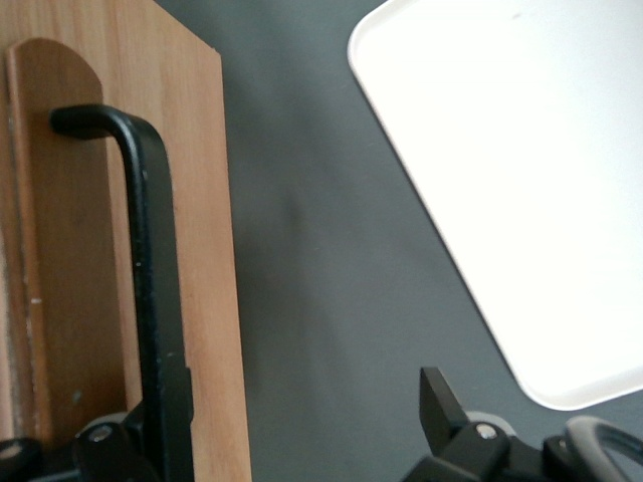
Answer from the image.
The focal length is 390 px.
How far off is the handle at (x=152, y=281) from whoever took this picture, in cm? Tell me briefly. Somewhere near 10.9 cm.
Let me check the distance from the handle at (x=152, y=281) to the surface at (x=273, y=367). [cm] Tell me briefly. About 30.8 cm apart.
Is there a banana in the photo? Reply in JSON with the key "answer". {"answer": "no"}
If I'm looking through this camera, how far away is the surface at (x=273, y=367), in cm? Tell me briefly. Estimated at 39.4 cm.
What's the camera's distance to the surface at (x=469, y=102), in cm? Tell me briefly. About 32.7 cm from the camera.
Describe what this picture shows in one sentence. A wooden piece of furniture or box with a black handle is on the left, a white tray with rounded corners lies on a grey surface at the upper right, and black gripper parts show along the bottom edge.
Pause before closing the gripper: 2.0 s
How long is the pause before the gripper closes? The pause is 2.0 s.
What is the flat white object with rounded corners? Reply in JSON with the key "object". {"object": "tray"}
